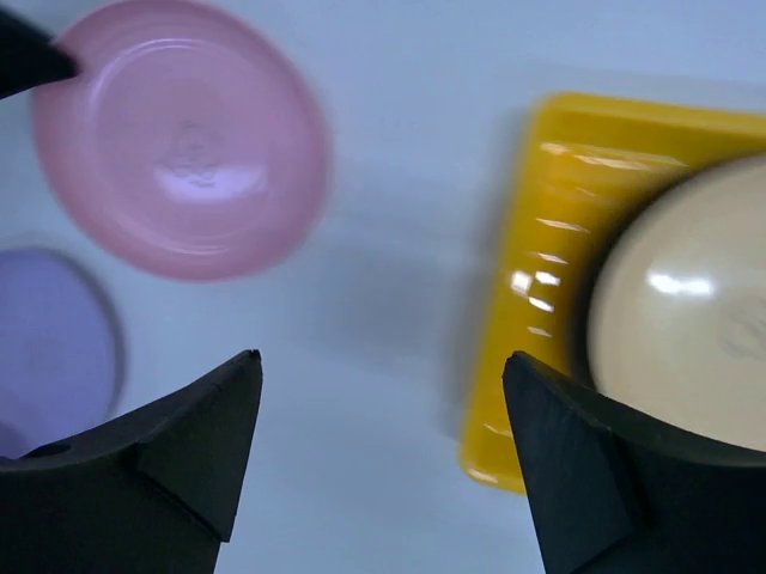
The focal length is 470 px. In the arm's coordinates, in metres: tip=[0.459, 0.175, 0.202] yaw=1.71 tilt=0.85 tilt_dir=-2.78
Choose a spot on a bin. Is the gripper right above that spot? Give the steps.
Bin: at (551, 275)
Going straight down, the gripper lands at: (453, 312)
Gap right in the picture: about 0.069 m
Gap up in the picture: about 0.028 m
Picture right, in the arm's axes = (cos(yaw), sin(yaw)) = (cos(1.71), sin(1.71)) = (-0.139, 0.990)
Picture up, in the arm's axes = (-sin(yaw), cos(yaw)) = (-0.990, -0.139)
Move = gap right * picture right + gap up * picture up = 0.069 * (-0.139, 0.990) + 0.028 * (-0.990, -0.139) = (-0.037, 0.064) m
New position = tip + move = (0.459, 0.175) + (-0.037, 0.064) = (0.422, 0.239) m
Length of the move = sqrt((-0.037)^2 + 0.064^2) = 0.074 m
Lined up (within 0.02 m)? 0.074 >= 0.02, so no
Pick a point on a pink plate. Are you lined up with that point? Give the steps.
Pink plate: at (181, 136)
Going straight down, the gripper lands at: (453, 312)
Gap right in the picture: about -0.208 m
Gap up in the picture: about 0.137 m
Picture right, in the arm's axes = (cos(yaw), sin(yaw)) = (cos(1.71), sin(1.71)) = (-0.139, 0.990)
Picture up, in the arm's axes = (-sin(yaw), cos(yaw)) = (-0.990, -0.139)
Move = gap right * picture right + gap up * picture up = -0.208 * (-0.139, 0.990) + 0.137 * (-0.990, -0.139) = (-0.107, -0.225) m
New position = tip + move = (0.459, 0.175) + (-0.107, -0.225) = (0.352, -0.050) m
Length of the move = sqrt((-0.107)^2 + (-0.225)^2) = 0.249 m
Lined up (within 0.02 m)? 0.249 >= 0.02, so no
